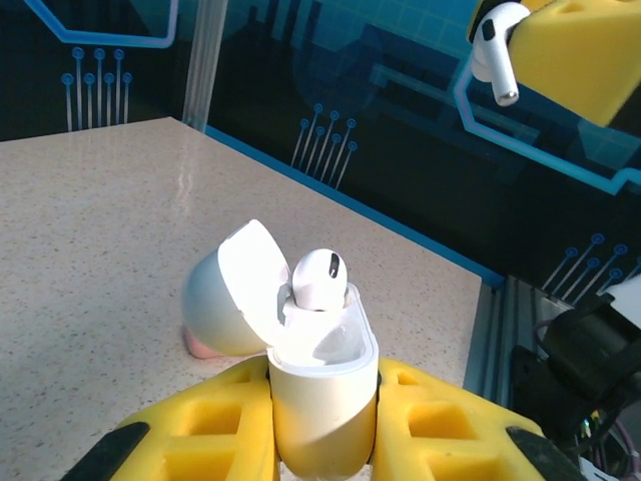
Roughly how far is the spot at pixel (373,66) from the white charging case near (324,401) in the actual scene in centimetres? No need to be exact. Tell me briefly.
My estimate is 71 cm.
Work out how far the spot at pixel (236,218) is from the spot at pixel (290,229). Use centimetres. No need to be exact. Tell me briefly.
Straight line: 8 cm.
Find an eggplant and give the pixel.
I can't spot any eggplant.
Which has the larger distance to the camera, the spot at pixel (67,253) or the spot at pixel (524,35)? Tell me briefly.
The spot at pixel (67,253) is the more distant one.
